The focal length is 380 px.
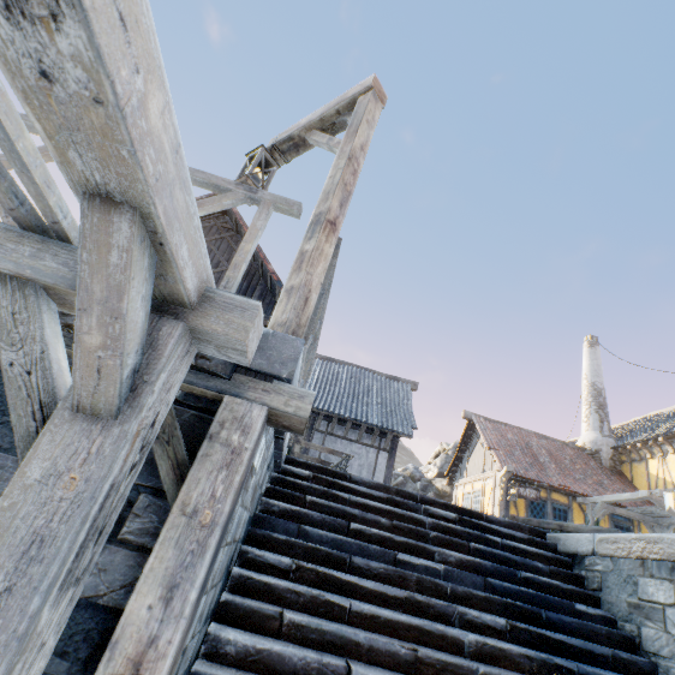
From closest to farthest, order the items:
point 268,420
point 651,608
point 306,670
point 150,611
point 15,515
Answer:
point 15,515
point 150,611
point 268,420
point 306,670
point 651,608

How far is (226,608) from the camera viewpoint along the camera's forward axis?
3158 millimetres

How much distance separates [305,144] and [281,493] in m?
4.30

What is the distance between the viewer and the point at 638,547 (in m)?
4.42

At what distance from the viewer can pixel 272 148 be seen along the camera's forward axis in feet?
14.9

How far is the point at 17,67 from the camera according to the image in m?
0.81

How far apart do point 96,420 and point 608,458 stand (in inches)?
814

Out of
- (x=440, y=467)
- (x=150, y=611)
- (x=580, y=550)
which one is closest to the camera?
(x=150, y=611)

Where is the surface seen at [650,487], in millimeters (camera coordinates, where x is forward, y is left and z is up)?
(15035, -12534, -6012)

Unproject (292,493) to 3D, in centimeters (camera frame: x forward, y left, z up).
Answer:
(503, 60, -207)

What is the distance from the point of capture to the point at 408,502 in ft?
18.6

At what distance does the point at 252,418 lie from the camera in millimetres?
2171

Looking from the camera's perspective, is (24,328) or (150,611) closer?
(24,328)

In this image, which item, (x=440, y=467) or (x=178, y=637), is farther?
(x=440, y=467)

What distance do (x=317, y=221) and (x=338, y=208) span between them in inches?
9.0

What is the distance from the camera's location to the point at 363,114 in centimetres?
358

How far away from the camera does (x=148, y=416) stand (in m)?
1.41

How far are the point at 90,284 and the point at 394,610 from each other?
13.4 ft

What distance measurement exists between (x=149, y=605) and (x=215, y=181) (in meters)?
2.67

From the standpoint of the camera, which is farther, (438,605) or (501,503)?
(501,503)

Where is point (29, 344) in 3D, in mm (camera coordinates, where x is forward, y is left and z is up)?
(1435, 1139, -27)

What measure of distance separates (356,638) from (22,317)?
3432 mm

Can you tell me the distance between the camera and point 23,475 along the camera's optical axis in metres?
1.20
